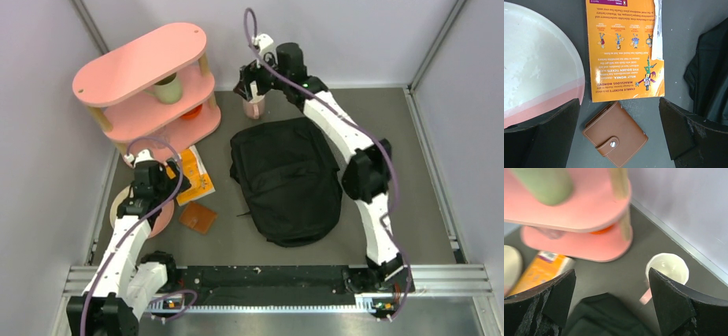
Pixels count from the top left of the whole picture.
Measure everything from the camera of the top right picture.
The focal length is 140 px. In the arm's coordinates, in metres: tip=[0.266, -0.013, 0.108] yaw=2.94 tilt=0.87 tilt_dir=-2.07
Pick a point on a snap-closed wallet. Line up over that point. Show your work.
Snap-closed wallet: at (615, 138)
Spot straight below the gripper: (603, 93)
Gap right in the picture ≈ 0.020 m
Gap up in the picture ≈ -0.079 m
Picture right, in the arm's axes = (cos(yaw), sin(yaw)) = (cos(2.94), sin(2.94)) = (-0.980, 0.200)
Picture up, in the arm's axes = (-sin(yaw), cos(yaw)) = (-0.200, -0.980)
Move = gap right × picture right + gap up × picture up = 0.020 × (-0.980, 0.200) + (-0.079) × (-0.200, -0.980) = (-0.004, 0.081) m
Target = tip + move = (0.266, -0.013) + (-0.004, 0.081) = (0.262, 0.068) m
Length of the move = √((-0.004)² + 0.081²) = 0.081 m
Already lined up (within 0.02 m)? 0.081 ≥ 0.02, so no
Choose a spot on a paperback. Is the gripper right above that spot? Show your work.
Paperback: at (623, 45)
Spot straight below the gripper: (603, 93)
Gap right in the picture ≈ 0.033 m
Gap up in the picture ≈ 0.078 m
Picture right, in the arm's axes = (cos(yaw), sin(yaw)) = (cos(2.94), sin(2.94)) = (-0.980, 0.200)
Picture up, in the arm's axes = (-sin(yaw), cos(yaw)) = (-0.200, -0.980)
Move = gap right × picture right + gap up × picture up = 0.033 × (-0.980, 0.200) + 0.078 × (-0.200, -0.980) = (-0.048, -0.070) m
Target = tip + move = (0.266, -0.013) + (-0.048, -0.070) = (0.218, -0.083) m
Length of the move = √((-0.048)² + (-0.070)²) = 0.085 m
Lined up (within 0.02 m)? 0.085 ≥ 0.02, so no
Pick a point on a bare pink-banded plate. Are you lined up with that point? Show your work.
Bare pink-banded plate: at (539, 59)
Spot straight below the gripper: (603, 93)
Gap right in the picture ≈ -0.092 m
Gap up in the picture ≈ 0.053 m
Picture right, in the arm's axes = (cos(yaw), sin(yaw)) = (cos(2.94), sin(2.94)) = (-0.980, 0.200)
Picture up, in the arm's axes = (-sin(yaw), cos(yaw)) = (-0.200, -0.980)
Move = gap right × picture right + gap up × picture up = -0.092 × (-0.980, 0.200) + 0.053 × (-0.200, -0.980) = (0.080, -0.070) m
Target = tip + move = (0.266, -0.013) + (0.080, -0.070) = (0.346, -0.083) m
Length of the move = √(0.080² + (-0.070)²) = 0.106 m
Lined up (within 0.02 m)? 0.106 ≥ 0.02, so no
